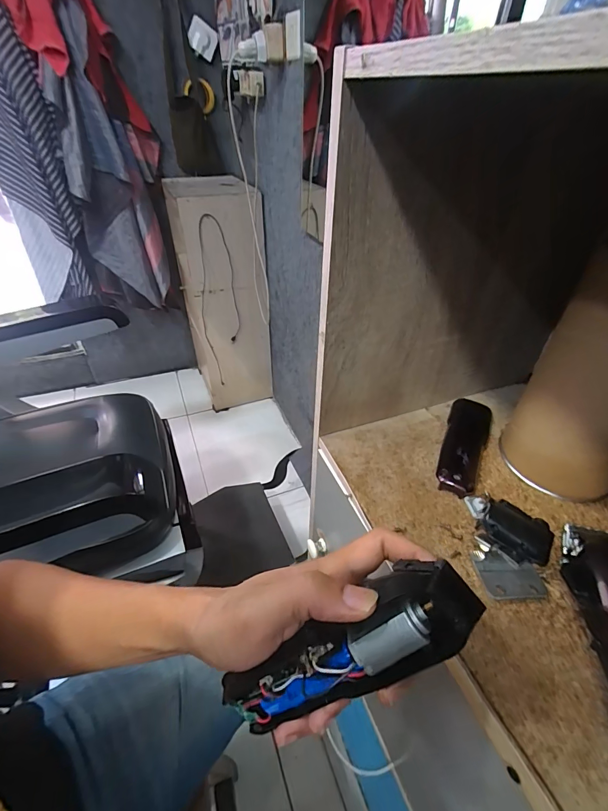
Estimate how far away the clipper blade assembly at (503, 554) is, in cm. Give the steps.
Edge pixels: (503, 499), (503, 601)
Physical span ≈ 7.9 cm
Apparent span = 601 − 499 = 102 px
Focal length ≈ 370 px
Distance = focal length × physical span / apparent span = 370 × 7.9 / 102 = 28.7 cm
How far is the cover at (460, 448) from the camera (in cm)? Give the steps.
Edge pixels: (475, 401), (450, 493)
Physical span ≈ 9.8 cm
Apparent span = √((475 − 450)² + (493 − 401)²) = 95 px
Distance = focal length × physical span / apparent span = 370 × 9.8 / 95 = 38.2 cm
